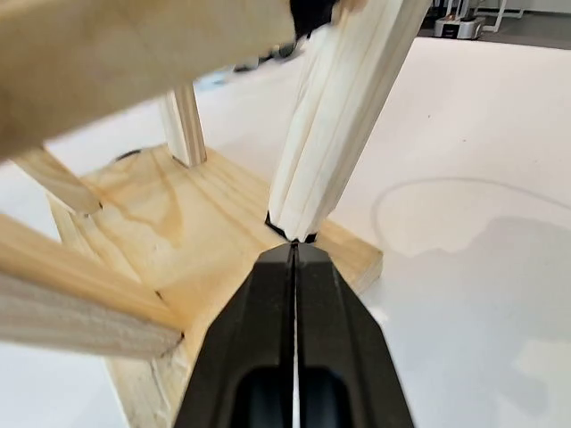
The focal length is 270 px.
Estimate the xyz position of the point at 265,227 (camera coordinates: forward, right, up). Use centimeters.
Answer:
(16.9, -1.6, 0.4)

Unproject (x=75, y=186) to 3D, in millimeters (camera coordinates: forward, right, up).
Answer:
(189, -151, 33)

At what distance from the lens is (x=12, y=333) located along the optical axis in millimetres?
74

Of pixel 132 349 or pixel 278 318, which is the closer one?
pixel 278 318

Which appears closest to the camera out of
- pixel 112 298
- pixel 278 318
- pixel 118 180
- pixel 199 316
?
pixel 278 318

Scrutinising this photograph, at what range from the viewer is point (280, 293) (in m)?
0.068

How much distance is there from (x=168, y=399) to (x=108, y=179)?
19.5 cm

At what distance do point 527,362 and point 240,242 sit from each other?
0.517 feet

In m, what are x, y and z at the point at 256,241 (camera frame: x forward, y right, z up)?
(0.160, -0.021, -0.004)

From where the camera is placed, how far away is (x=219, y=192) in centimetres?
20.6

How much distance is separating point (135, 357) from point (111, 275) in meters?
0.034

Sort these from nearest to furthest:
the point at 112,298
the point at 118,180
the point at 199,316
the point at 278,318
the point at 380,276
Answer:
the point at 278,318 < the point at 112,298 < the point at 199,316 < the point at 380,276 < the point at 118,180

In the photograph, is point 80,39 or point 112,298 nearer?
point 80,39

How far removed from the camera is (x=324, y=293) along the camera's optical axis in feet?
0.220

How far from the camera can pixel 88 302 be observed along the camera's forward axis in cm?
8.6

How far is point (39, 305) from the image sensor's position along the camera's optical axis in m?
0.075

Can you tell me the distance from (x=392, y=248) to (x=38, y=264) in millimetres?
179

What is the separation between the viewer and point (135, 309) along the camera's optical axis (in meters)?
0.098

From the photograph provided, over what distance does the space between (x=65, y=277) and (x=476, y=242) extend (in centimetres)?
21.8

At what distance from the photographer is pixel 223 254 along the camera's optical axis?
15.6 cm

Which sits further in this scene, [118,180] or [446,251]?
[118,180]

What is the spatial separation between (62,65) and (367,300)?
16.2cm

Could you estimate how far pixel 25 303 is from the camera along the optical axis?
72 millimetres
